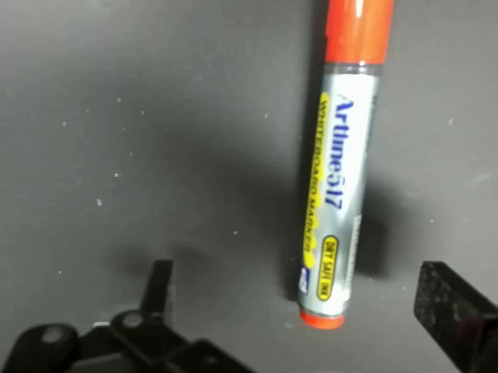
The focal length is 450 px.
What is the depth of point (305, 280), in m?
0.165
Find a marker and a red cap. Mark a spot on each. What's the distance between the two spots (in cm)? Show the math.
Marker: pixel (338, 217), depth ≈ 15.2 cm
Red cap: pixel (361, 47), depth ≈ 13.6 cm
Offset across the image ≈ 5.1 cm
Depth offset = 15.2 − 13.6 = 1.6 cm
Distance = √(offset across the image² + depth offset²) = √(5.1² + 1.6²) = 5.3 cm
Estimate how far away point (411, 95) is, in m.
0.160
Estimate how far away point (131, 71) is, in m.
0.156
